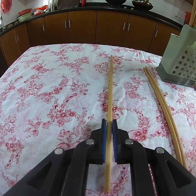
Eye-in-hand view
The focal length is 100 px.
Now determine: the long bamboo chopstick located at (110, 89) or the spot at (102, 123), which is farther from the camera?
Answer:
the long bamboo chopstick located at (110, 89)
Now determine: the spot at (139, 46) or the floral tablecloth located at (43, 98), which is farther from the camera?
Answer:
the spot at (139, 46)
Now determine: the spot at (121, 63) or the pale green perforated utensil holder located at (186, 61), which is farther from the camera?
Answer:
the spot at (121, 63)
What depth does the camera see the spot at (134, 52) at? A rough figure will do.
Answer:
~26 cm
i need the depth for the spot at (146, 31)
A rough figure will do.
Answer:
~94 cm
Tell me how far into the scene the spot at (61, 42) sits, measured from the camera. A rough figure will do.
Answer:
~120 cm
